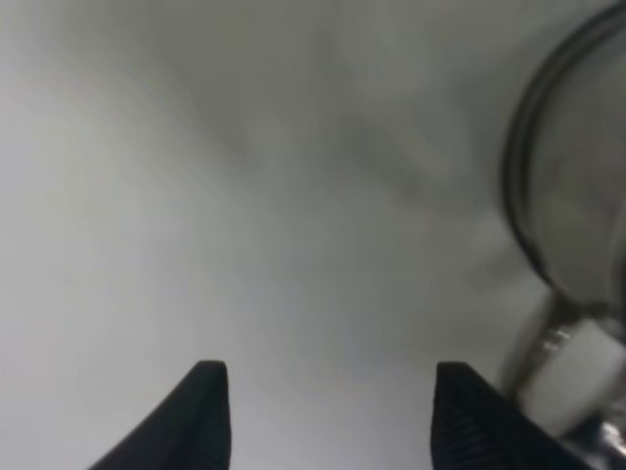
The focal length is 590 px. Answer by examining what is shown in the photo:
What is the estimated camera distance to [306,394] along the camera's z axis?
0.215m

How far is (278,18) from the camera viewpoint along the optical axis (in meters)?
0.180

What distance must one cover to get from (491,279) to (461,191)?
0.030m

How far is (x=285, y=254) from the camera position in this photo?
0.202 meters

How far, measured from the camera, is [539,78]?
17.1cm

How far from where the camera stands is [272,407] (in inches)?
8.66

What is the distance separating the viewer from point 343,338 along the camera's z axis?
0.206 metres

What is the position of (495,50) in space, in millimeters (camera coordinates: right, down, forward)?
(52, -51, 169)

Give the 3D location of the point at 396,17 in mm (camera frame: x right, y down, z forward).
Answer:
(25, -62, 173)

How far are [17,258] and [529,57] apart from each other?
191 millimetres

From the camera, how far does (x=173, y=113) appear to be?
0.195 meters

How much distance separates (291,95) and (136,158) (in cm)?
5.9

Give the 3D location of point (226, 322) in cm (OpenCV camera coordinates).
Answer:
(-3.1, 3.2, 21.5)

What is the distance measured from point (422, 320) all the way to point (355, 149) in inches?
2.41

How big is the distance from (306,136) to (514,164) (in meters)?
0.064

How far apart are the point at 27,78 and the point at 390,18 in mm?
122

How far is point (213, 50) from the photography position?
0.612 feet

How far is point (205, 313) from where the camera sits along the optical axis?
21.6cm
